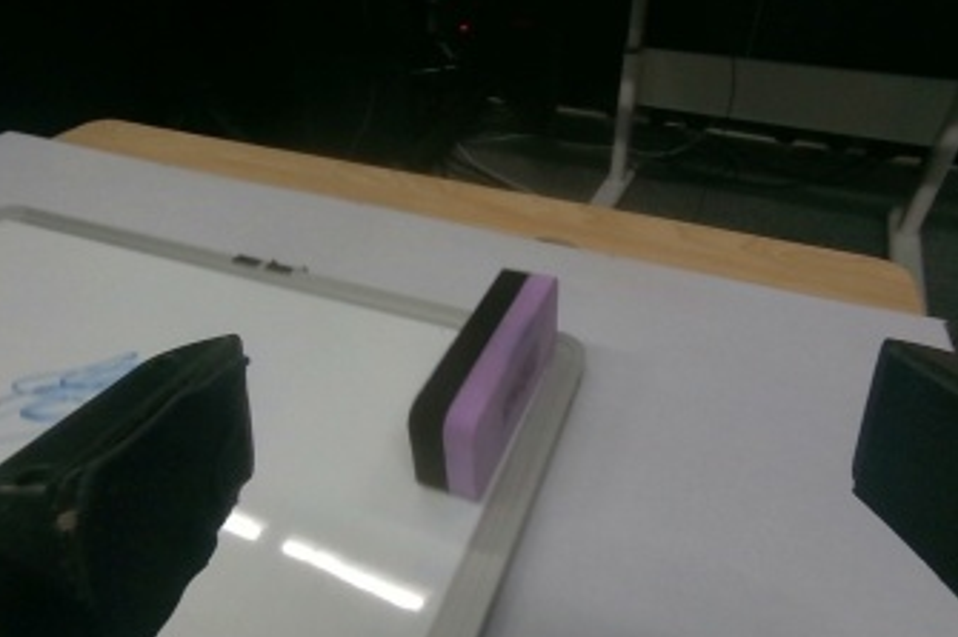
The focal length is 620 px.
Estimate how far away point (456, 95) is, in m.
1.983
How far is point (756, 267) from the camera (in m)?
0.449
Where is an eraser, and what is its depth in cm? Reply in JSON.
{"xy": [490, 375], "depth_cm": 24.9}
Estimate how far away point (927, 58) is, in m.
1.353
